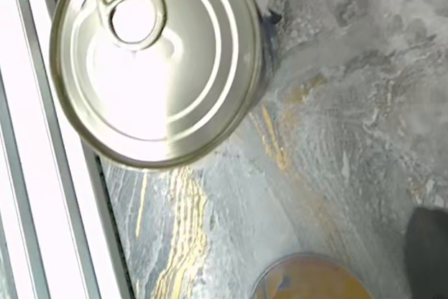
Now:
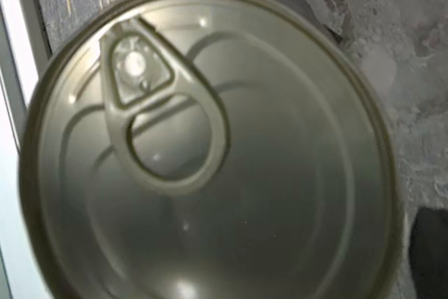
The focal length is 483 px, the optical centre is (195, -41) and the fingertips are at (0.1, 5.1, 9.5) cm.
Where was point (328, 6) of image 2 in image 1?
out of view
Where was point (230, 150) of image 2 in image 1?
[167, 19]
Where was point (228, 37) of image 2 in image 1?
out of view
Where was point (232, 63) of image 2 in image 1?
out of view
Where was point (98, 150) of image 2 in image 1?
[94, 35]
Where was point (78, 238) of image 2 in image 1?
[83, 90]
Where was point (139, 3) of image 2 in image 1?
out of view
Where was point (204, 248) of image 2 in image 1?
[156, 81]
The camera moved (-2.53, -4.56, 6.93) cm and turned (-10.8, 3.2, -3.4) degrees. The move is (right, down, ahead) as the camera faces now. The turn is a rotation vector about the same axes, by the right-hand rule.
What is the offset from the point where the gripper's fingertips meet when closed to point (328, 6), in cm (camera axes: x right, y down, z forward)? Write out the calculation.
Match in image 1: out of view, so can't triangulate
Depth ≈ 19.0 cm
Right of the camera ≈ 5.2 cm
Down from the camera ≈ 1.7 cm
From the fingertips = (right, down, depth) - fingertips = (5.2, 1.7, 19.0) - (0.1, 5.1, 9.5) = (5.1, -3.4, 9.5) cm
Between the fingers? no
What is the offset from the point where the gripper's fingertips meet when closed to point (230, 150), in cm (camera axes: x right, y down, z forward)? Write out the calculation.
Match in image 1: (167, 19)
Lens distortion: small
Without the rotation = (167, 19) rotated by (10.8, -3.2, 3.4) degrees = (139, -75)
Shift in y = -75 - 150 = -225 px
Pixels from centre = -75 - (-41) = -34 px
Depth = (focal length * move down - pixels from centre * move ahead) / shift = (483 * (-4.56) - (-34) * 6.93) / (-225) = (-2202.48 - (-235.62)) / (-225) = -1966.86 / (-225) = 8.7 cm
Right of the camera ≈ 0.6 cm
Down from the camera ≈ 3.2 cm
From the fingertips = (right, down, depth) - fingertips = (0.6, 3.2, 8.7) - (0.1, 5.1, 9.5) = (0.5, -1.9, -0.8) cm
Between the fingers? no
